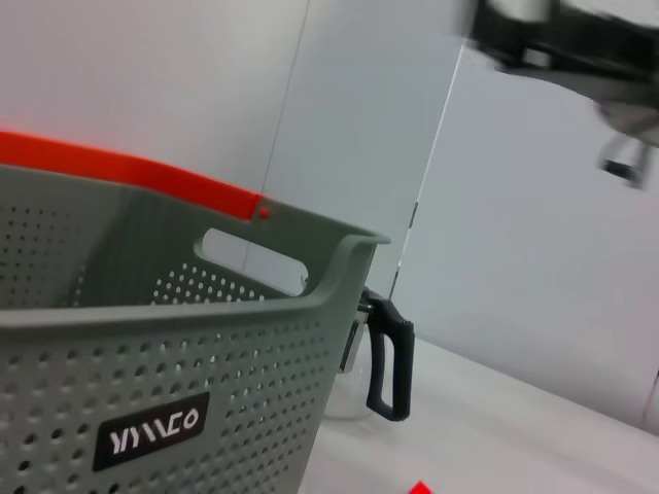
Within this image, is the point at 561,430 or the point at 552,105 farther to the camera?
the point at 552,105

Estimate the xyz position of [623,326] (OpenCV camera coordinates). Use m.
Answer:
(0.407, 0.102, 0.860)

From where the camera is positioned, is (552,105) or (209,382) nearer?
(209,382)

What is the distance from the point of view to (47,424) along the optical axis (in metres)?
0.223

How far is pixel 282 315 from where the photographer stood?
317 mm

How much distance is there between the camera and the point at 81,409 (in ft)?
0.762

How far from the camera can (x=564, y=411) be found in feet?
2.679

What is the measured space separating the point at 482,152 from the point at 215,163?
48.6 centimetres

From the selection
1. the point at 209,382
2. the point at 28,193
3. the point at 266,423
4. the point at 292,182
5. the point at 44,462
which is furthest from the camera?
the point at 292,182

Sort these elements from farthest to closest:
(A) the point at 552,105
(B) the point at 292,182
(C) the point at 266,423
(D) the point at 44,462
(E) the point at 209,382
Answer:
(A) the point at 552,105 → (B) the point at 292,182 → (C) the point at 266,423 → (E) the point at 209,382 → (D) the point at 44,462

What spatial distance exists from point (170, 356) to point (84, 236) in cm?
27.2

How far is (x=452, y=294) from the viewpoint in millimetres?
977

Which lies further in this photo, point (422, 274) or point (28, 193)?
point (422, 274)

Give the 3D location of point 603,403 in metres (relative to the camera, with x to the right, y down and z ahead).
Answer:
(0.388, 0.211, 0.877)

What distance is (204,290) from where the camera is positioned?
49.7 centimetres

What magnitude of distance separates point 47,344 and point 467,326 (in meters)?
0.822

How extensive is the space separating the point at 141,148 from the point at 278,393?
284 mm

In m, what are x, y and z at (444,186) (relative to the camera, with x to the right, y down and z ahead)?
(0.188, -0.101, 0.977)

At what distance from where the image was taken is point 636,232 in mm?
847

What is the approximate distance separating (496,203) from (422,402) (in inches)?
14.40

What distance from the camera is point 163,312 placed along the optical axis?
0.241 meters

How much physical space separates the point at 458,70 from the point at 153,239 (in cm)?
61.8

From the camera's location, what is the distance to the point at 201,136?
58.0cm
